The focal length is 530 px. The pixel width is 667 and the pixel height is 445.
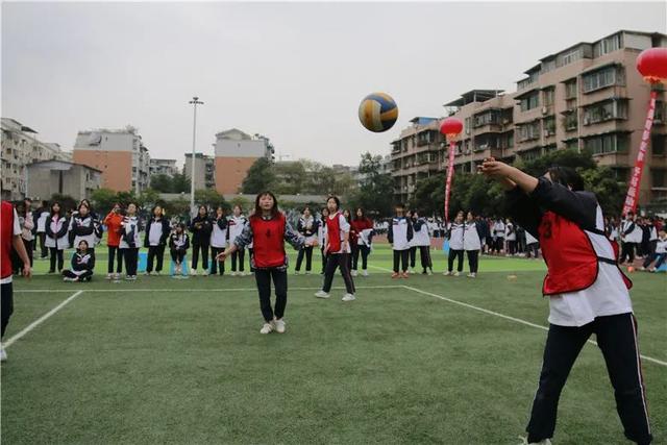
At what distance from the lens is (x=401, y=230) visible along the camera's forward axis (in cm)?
1424

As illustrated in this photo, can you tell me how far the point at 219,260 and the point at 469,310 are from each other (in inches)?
168

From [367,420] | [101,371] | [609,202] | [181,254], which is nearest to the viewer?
[367,420]

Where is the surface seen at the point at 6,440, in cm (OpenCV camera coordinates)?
(-213, 142, 347)

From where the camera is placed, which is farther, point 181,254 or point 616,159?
point 616,159

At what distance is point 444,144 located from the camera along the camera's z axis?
72.0 m

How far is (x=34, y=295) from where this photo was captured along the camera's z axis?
995 centimetres

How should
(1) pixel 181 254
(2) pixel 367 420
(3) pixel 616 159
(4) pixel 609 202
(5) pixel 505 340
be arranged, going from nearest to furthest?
(2) pixel 367 420, (5) pixel 505 340, (1) pixel 181 254, (4) pixel 609 202, (3) pixel 616 159

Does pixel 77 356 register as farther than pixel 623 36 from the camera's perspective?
No

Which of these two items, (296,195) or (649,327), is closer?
(649,327)

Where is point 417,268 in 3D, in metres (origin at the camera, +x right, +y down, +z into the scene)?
(2.69, 1.47, 17.14)

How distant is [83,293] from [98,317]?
285cm

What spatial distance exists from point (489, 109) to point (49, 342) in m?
57.6

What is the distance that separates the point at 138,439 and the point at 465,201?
43084 mm

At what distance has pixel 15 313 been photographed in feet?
26.5

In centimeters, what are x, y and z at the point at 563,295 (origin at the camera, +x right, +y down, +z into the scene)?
(141, 45, 327)

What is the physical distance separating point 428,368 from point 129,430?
2851mm

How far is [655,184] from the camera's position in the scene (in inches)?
1635

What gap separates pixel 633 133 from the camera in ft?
135

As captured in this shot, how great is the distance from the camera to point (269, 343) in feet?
20.7

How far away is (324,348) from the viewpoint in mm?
6094

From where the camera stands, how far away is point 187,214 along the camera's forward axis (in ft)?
217

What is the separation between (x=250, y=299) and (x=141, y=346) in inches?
146
